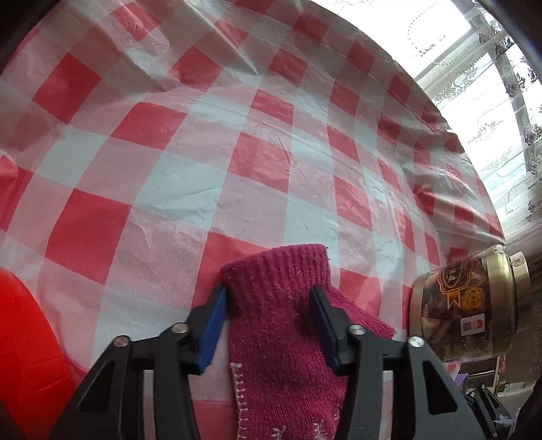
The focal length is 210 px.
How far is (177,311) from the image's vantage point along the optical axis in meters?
0.108

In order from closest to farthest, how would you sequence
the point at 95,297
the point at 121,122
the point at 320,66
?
the point at 95,297, the point at 121,122, the point at 320,66

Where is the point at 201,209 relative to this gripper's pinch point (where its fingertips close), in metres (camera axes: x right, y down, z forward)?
(-0.045, -0.051, 0.009)

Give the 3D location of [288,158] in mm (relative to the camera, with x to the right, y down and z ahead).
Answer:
(21, -74, 200)

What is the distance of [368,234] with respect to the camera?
0.209 m

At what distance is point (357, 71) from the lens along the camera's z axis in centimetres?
27.2

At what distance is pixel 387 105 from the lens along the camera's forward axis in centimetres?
30.6

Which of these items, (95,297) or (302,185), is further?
(302,185)

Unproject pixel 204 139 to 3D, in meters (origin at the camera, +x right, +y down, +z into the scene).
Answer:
(-0.055, -0.082, 0.164)

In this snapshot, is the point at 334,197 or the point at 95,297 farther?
the point at 334,197

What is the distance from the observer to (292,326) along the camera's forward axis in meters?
0.122

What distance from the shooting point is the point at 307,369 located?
4.32 inches

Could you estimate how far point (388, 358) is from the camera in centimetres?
6.2

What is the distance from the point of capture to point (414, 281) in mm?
225

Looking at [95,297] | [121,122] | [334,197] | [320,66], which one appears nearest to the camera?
[95,297]

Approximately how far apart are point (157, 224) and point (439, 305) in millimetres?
282

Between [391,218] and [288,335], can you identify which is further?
[391,218]

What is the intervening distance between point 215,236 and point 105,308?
0.286ft

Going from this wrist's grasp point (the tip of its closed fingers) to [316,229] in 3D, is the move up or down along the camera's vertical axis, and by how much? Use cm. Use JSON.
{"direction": "up", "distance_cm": 3.8}

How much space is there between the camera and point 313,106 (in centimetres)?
26.8

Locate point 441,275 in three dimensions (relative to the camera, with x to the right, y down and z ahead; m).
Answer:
(0.214, 0.052, 0.186)

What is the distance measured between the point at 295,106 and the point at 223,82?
105 mm

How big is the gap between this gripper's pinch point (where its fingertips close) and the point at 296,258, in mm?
27

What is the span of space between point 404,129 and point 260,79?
30.6cm

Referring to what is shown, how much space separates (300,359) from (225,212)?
0.113 meters

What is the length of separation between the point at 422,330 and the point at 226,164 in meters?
0.270

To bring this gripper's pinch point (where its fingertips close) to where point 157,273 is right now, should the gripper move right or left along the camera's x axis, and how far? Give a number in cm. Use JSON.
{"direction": "left", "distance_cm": 6.5}
